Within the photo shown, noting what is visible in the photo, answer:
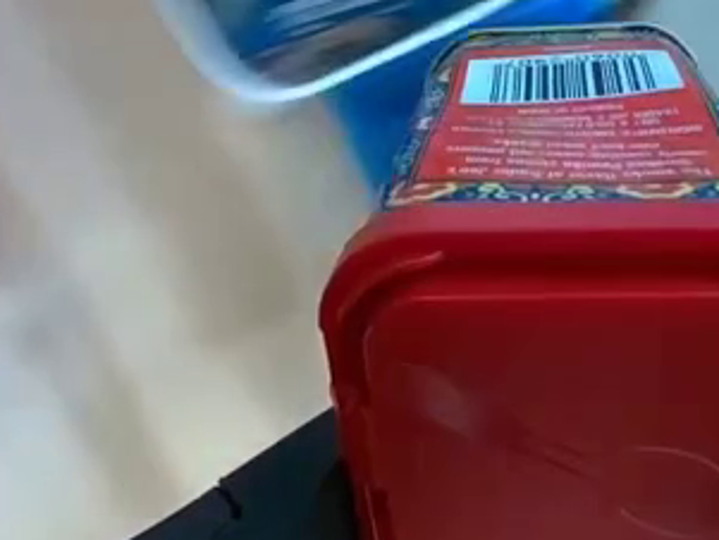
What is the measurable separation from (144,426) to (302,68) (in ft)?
0.497

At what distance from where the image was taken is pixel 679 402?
0.213 feet

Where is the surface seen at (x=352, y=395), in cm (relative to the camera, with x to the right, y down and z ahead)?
(0.0, 1.2, 7.3)

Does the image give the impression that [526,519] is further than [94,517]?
No

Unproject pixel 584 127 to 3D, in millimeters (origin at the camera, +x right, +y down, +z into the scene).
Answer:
(25, -16, 85)

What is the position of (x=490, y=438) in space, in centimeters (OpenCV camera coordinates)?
(1.2, 1.6, 7.1)

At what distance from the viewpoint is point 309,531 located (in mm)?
71

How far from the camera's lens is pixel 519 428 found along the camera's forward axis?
70mm

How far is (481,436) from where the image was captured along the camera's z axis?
7.1 cm

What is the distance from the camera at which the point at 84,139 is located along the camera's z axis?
0.313 metres

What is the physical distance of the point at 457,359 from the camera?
0.068 m

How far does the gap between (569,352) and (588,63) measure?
58mm

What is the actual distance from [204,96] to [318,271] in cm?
8.1

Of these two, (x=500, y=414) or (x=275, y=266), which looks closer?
(x=500, y=414)

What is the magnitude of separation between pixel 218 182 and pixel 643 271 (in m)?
0.272

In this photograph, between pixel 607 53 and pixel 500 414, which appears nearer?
pixel 500 414

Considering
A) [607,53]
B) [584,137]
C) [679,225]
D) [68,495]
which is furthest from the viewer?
[68,495]

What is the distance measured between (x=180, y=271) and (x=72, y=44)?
92 millimetres

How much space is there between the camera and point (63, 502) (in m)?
0.309

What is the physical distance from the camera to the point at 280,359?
32.4cm

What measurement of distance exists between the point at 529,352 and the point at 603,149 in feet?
0.084

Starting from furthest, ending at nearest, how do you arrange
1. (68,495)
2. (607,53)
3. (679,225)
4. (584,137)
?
(68,495) → (607,53) → (584,137) → (679,225)

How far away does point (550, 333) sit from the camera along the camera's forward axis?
6.4 centimetres
